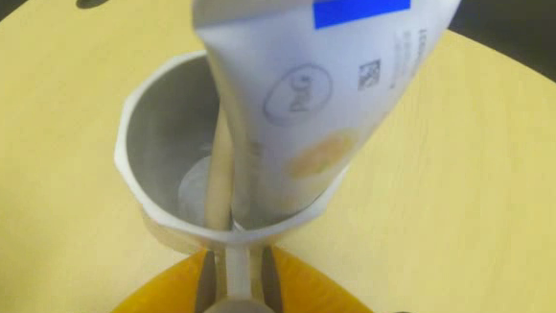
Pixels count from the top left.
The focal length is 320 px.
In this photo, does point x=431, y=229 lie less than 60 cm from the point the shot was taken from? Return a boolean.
True
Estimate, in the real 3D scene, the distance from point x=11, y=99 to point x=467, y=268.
61 cm
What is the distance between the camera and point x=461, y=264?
26 cm
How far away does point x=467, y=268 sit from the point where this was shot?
26 cm
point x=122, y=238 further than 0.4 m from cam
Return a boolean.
False
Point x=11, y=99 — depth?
30 cm
